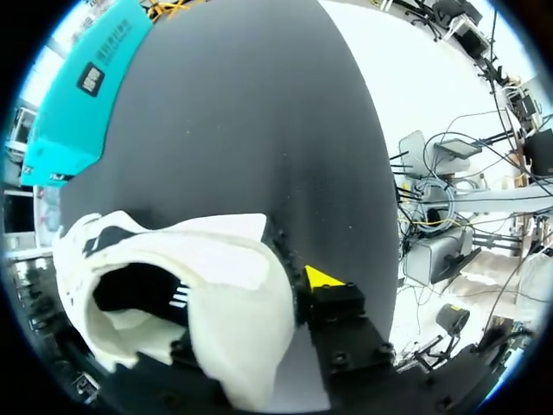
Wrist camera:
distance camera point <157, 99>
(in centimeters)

18

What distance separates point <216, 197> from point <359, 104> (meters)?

0.20

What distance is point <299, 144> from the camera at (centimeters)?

18

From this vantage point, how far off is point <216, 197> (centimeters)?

18

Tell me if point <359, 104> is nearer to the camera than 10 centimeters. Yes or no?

No.

